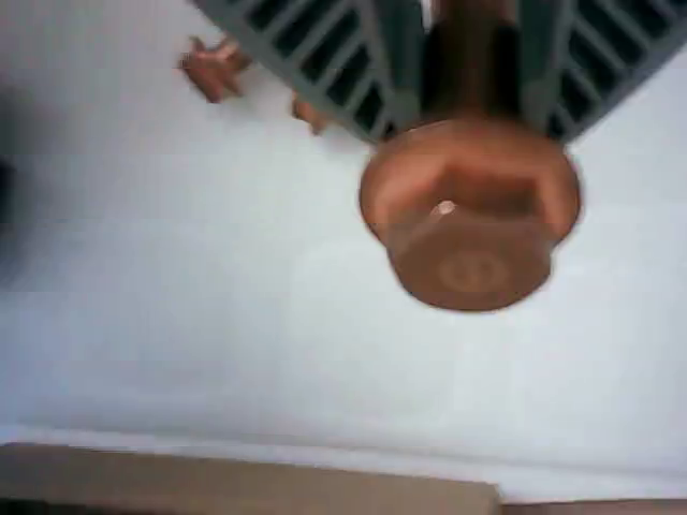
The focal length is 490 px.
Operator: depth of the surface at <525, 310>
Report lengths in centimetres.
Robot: ~30.3 cm
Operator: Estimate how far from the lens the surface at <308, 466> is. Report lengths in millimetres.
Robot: ~292 mm
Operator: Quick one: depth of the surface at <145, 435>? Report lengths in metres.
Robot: ~0.285 m
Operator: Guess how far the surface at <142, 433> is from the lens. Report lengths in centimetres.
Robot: ~28.5 cm
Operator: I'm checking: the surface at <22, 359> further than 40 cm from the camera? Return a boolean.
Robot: False
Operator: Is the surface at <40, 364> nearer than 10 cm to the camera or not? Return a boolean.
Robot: False
